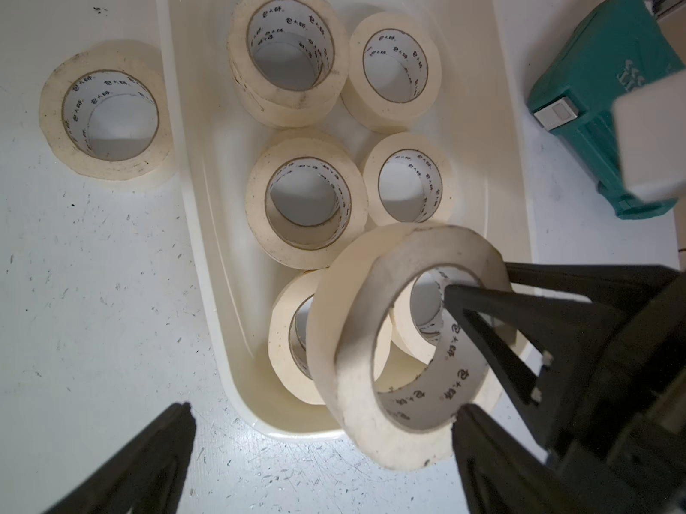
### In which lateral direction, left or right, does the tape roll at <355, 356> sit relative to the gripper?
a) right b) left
a) right

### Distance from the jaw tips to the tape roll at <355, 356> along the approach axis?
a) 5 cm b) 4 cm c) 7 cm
b) 4 cm

